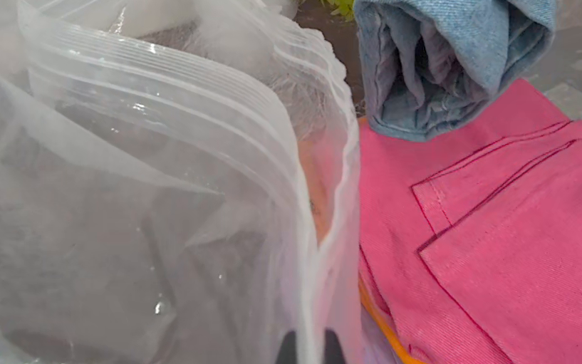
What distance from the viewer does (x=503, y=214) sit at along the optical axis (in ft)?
1.135

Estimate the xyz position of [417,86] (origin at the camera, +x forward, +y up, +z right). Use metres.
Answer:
(0.260, 0.051, 0.071)

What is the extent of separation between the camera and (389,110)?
28.2 cm

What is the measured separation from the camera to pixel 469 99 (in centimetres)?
24.8

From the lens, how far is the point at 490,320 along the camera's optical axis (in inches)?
12.15

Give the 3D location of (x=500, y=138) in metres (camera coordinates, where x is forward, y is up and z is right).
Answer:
(0.404, 0.036, 0.180)

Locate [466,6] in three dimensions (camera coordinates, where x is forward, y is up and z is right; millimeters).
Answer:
(186, 68, 73)

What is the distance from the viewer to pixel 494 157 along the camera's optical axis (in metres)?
0.381

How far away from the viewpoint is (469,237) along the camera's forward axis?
336mm

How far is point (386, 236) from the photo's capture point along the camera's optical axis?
34.7cm

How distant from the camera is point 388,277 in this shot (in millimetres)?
332

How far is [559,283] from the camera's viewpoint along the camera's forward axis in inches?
12.77
